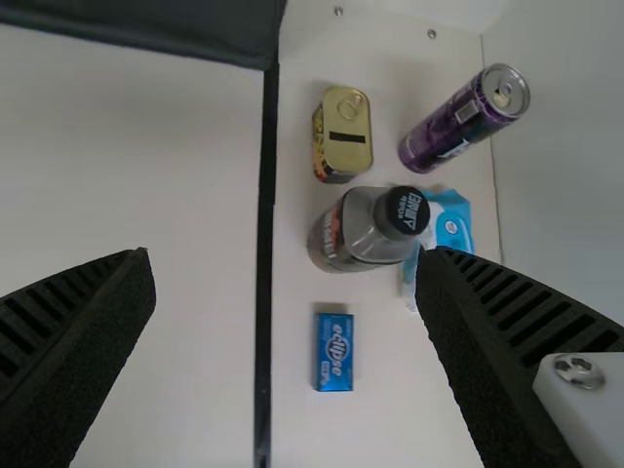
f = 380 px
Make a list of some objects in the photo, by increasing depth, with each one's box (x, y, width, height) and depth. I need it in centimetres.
- clear plastic bottle: [307, 186, 123, 87]; 30.6 cm
- purple drink can: [399, 63, 131, 111]; 35.4 cm
- blue white wipes packet: [400, 189, 75, 124]; 42.9 cm

